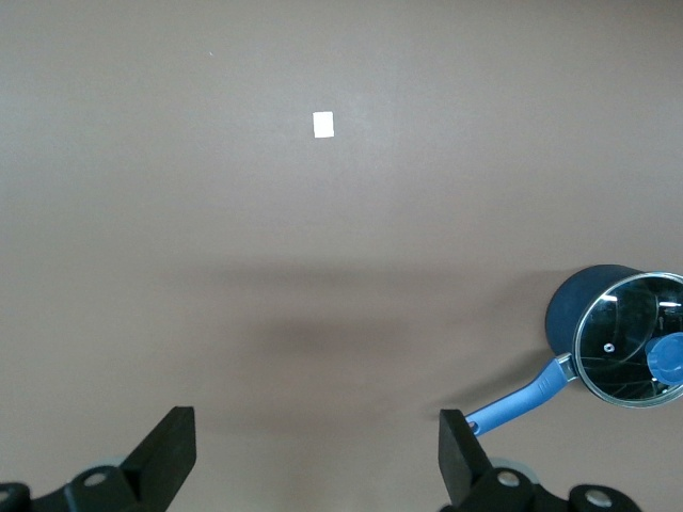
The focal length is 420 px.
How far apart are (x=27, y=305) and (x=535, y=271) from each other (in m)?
0.686

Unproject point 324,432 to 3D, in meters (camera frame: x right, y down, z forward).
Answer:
(-0.029, 0.248, 0.595)

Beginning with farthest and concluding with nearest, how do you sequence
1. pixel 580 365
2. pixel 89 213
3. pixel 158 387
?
pixel 158 387 → pixel 89 213 → pixel 580 365

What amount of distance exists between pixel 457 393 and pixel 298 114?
17.13 inches

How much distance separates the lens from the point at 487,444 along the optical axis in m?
0.602

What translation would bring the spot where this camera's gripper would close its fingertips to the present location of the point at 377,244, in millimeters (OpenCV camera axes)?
(53, -83, 380)

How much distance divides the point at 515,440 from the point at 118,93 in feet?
2.338

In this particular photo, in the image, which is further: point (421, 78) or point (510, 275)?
point (510, 275)

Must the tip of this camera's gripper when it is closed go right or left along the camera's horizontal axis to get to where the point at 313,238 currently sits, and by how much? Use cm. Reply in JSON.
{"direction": "left", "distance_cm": 3.1}

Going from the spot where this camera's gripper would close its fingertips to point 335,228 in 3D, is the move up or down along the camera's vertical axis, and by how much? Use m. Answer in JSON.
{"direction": "up", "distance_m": 0.104}

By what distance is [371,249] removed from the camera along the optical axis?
0.545 metres

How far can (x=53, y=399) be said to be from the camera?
1.901ft

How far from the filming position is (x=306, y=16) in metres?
0.490

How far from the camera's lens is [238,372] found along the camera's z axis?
0.575m

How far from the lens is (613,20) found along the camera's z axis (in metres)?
0.496

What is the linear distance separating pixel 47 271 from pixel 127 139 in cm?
20.9

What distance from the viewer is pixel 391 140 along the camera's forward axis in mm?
519

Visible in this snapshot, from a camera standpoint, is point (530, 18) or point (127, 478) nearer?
point (127, 478)

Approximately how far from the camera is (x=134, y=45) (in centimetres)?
49.4

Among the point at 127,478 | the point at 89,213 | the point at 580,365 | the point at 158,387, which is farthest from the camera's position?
the point at 158,387

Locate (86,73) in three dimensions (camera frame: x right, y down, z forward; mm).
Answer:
(-314, -229, 499)

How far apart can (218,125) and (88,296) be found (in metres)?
0.289

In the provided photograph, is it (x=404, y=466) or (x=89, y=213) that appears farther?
(x=404, y=466)

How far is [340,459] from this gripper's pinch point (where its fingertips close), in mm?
495

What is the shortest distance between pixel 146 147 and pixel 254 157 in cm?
13.6

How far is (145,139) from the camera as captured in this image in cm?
51.5

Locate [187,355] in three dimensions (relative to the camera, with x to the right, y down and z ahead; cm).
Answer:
(-21.8, 13.1, 56.9)
